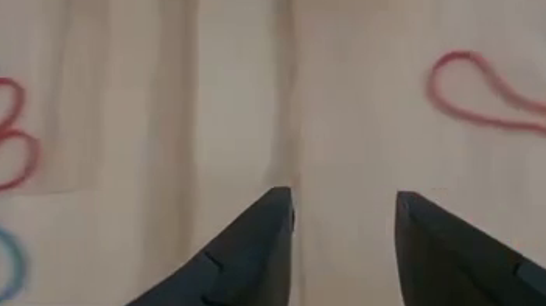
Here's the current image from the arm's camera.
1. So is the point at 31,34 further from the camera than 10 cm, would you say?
Yep.
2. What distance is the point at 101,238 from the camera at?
23.1 cm.
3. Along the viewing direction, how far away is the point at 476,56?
21.6 cm.
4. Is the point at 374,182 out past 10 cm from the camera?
Yep.
